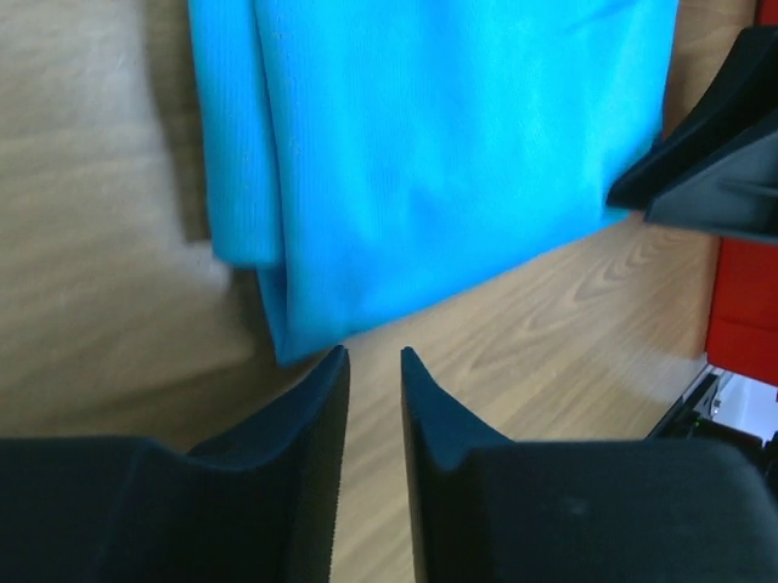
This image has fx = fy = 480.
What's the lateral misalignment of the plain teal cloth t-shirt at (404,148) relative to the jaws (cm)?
right 1.0 cm

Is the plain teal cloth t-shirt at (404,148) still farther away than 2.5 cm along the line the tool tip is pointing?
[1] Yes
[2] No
[1]

